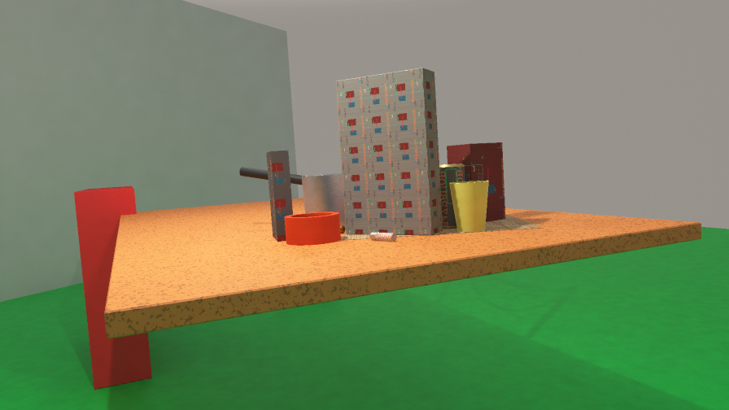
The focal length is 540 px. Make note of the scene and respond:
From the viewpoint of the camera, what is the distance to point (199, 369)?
2213 mm

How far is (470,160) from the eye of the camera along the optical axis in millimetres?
1072

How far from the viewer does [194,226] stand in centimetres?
142.1

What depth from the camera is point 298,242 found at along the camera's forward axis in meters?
0.940

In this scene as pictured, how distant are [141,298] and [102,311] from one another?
5.489 ft

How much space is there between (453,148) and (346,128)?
0.236 metres

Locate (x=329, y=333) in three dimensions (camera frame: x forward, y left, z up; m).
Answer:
(2.591, 0.166, -0.614)

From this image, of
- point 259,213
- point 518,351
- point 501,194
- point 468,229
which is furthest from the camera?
point 518,351

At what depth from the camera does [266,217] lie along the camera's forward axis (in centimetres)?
155.6

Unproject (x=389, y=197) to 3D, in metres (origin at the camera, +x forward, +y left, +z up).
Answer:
(0.990, -0.045, 0.014)

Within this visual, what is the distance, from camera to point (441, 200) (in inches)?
40.34

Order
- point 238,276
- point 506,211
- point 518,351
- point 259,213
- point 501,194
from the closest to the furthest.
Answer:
1. point 238,276
2. point 501,194
3. point 506,211
4. point 259,213
5. point 518,351

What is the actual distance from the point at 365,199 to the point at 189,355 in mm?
1729

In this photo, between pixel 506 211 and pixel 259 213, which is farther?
pixel 259 213

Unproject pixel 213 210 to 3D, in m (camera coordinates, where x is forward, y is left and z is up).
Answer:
(2.029, 0.566, -0.020)

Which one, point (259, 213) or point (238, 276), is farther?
point (259, 213)

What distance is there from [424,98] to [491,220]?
31.8 cm

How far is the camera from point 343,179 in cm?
103.3

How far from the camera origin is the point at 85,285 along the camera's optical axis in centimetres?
203.9

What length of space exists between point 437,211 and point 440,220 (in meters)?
0.023

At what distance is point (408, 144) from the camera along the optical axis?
961mm

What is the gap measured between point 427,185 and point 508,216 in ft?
0.997
